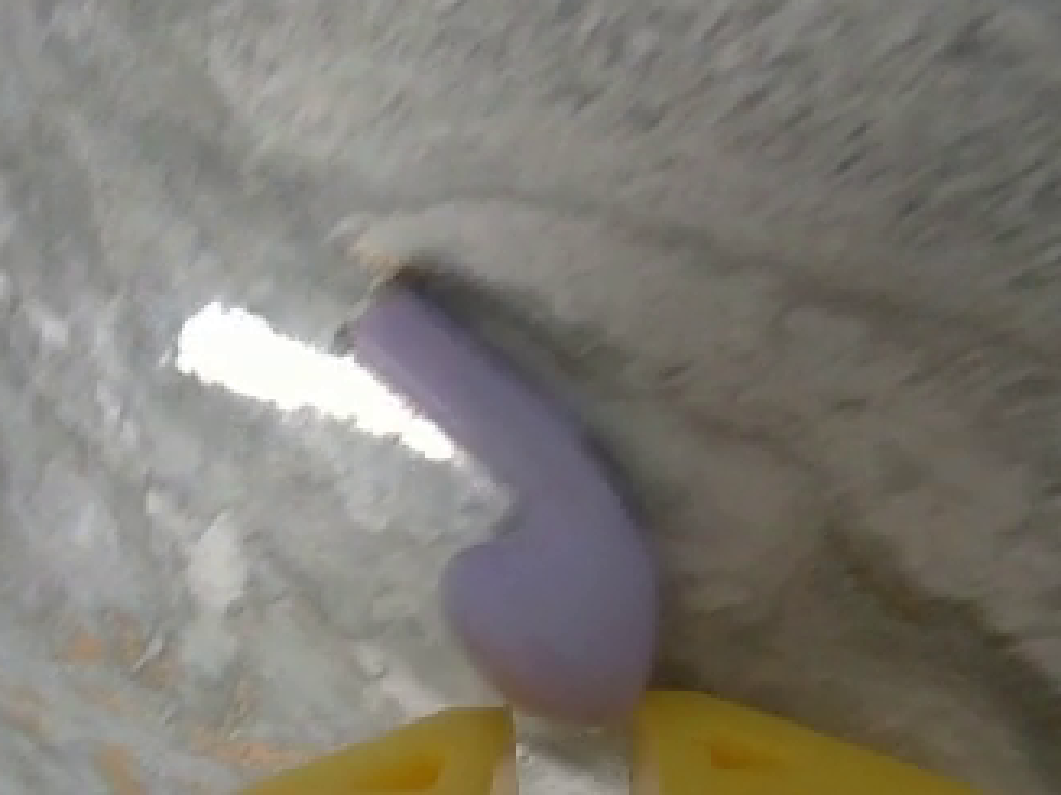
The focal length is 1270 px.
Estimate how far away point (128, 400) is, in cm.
10.1
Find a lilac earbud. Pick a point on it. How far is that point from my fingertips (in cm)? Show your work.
Where the fingertips would meet: at (573, 757), depth ≈ 9.3 cm
Lilac earbud: at (549, 601), depth ≈ 9.2 cm
Forward = object depth - fingertip depth = 9.2 - 9.3 = -0.1 cm
Right of the fingertips ≈ -0.2 cm
Down from the fingertips ≈ -1.2 cm
Total distance = √(forward² + right² + down²) = √((-0.1)² + (-0.2)² + (-1.2)²) = 1.2 cm
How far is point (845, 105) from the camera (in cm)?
7.5
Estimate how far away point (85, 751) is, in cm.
11.7
